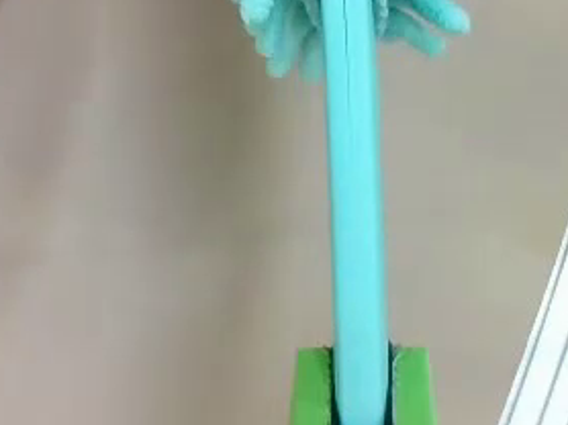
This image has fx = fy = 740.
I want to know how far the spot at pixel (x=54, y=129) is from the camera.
Roughly 43.8 centimetres.
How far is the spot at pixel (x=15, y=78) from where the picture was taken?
Roughly 43.8 centimetres.
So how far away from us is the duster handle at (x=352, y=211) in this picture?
Roughly 12.9 centimetres.
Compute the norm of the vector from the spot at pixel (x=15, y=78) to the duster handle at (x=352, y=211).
Roughly 36.7 centimetres.
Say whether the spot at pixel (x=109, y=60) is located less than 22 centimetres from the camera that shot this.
No.
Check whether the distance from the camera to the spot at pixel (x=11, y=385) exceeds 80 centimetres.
No.
